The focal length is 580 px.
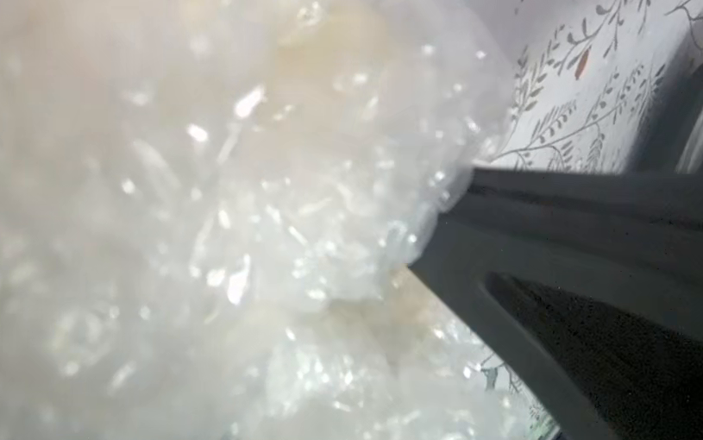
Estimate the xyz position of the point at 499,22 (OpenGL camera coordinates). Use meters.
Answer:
(0.041, 0.055, -0.176)

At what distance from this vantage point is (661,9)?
28.7 cm

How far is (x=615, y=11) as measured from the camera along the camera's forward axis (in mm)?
244

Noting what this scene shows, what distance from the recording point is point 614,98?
0.944 feet

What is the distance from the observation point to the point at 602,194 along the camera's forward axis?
0.354ft

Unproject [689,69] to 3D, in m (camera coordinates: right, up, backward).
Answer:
(0.180, 0.082, -0.362)

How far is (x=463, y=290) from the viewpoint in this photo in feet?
0.39

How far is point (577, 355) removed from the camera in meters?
0.11

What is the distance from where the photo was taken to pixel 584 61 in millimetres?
241

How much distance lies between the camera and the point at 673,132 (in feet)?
1.13

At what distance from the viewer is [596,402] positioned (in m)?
0.11
